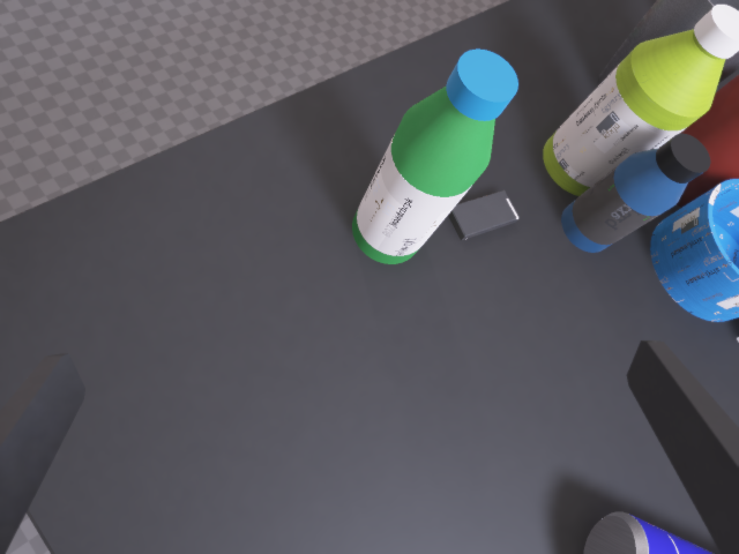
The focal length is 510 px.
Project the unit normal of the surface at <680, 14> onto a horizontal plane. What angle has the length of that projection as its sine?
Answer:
88 degrees
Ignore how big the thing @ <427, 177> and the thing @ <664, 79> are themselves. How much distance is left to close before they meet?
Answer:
0.136 m
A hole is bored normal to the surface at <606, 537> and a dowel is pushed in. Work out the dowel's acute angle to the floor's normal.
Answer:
90 degrees
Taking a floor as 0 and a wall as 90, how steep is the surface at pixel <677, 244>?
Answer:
89 degrees
